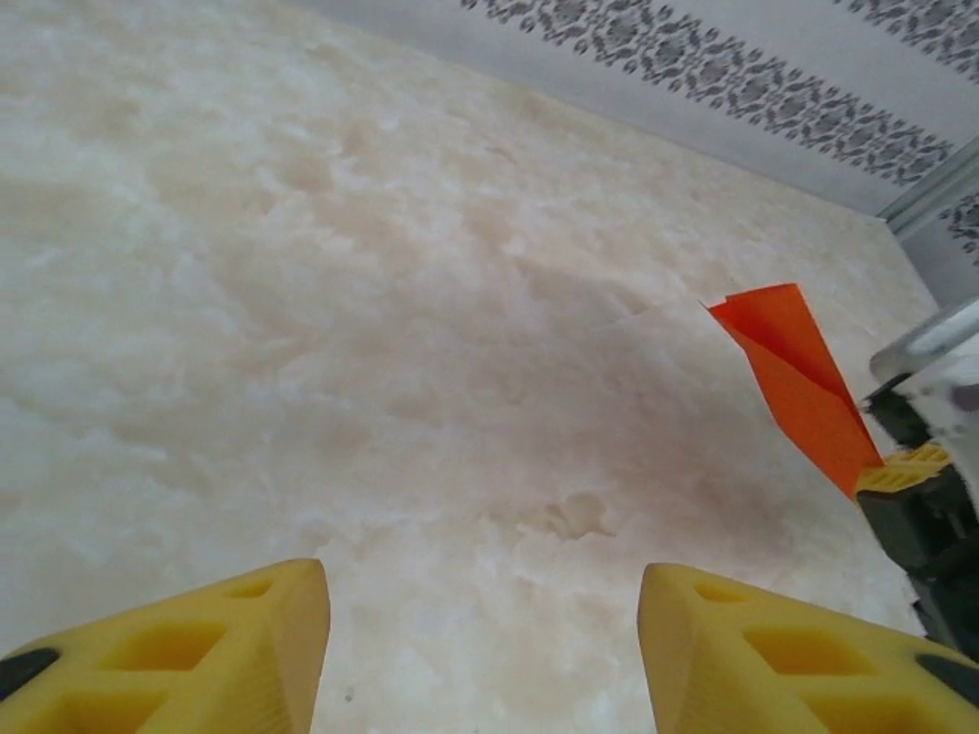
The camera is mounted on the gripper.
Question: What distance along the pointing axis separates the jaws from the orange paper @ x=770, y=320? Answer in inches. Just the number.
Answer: 8.8

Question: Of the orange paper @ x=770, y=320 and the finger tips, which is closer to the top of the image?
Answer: the orange paper @ x=770, y=320

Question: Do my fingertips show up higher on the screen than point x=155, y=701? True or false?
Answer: true

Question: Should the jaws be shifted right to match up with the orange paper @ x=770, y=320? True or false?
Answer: true

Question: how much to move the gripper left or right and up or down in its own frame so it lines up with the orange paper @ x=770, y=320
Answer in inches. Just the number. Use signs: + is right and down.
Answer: [5.8, 1.6]

